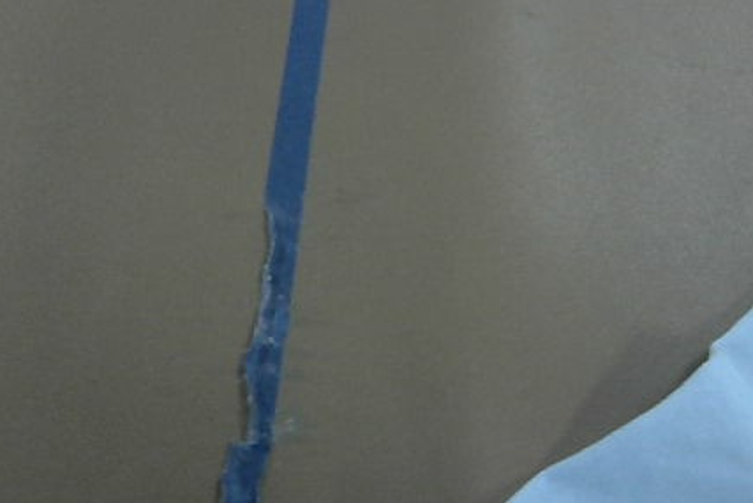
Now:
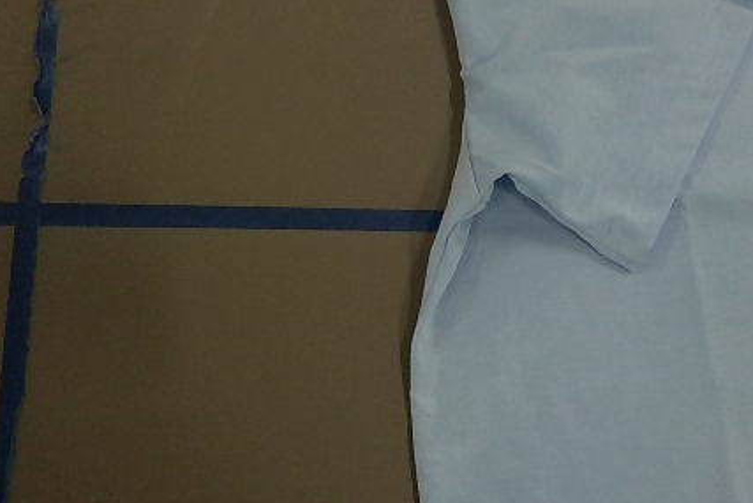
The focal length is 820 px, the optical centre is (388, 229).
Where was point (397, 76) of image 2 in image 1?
out of view
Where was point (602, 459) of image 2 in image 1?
out of view
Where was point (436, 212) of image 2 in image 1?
out of view
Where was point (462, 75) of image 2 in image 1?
out of view
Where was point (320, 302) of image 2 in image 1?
out of view
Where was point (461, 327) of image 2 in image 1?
out of view
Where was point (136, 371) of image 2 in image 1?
out of view
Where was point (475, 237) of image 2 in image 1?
out of view
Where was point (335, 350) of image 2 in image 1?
out of view
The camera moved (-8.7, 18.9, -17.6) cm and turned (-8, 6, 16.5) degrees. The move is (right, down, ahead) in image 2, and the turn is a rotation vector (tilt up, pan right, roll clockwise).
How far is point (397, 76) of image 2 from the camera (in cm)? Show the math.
Match in image 1: out of view, so can't triangulate
Estimated depth ≈ 38.4 cm
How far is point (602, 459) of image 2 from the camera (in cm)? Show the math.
Match in image 1: out of view, so can't triangulate
Estimated depth ≈ 34.9 cm
